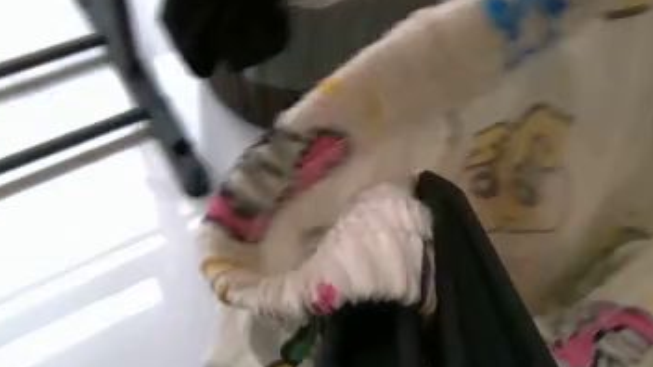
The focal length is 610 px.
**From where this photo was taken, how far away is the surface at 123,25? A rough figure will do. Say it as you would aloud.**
seventy-six centimetres

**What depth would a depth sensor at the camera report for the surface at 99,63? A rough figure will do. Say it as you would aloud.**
eighty-seven centimetres

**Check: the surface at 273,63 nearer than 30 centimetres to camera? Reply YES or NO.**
NO

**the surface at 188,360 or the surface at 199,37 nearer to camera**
the surface at 199,37

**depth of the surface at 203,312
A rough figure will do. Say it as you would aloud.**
seventy centimetres

